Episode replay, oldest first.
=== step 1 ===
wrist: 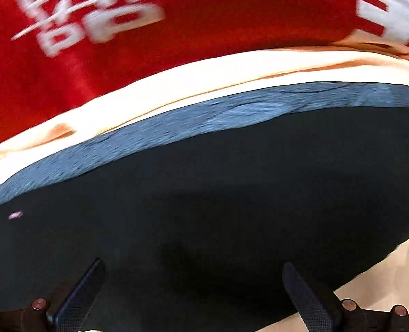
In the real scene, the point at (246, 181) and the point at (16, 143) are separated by 302 millimeters, point to point.
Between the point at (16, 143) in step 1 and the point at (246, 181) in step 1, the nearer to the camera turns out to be the point at (246, 181) in step 1.
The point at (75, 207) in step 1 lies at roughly 186 millimeters from the camera.
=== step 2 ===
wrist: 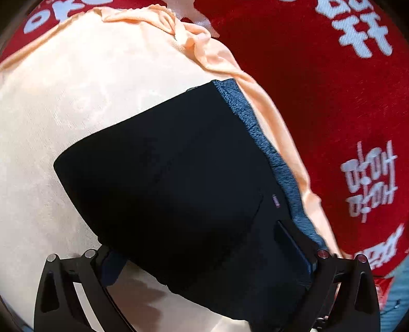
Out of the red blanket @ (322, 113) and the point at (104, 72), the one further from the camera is the red blanket @ (322, 113).
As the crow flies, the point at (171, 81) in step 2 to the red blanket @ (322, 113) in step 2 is 241 millimeters.
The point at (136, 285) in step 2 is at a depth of 94 millimeters.
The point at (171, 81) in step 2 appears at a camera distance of 162 millimeters.
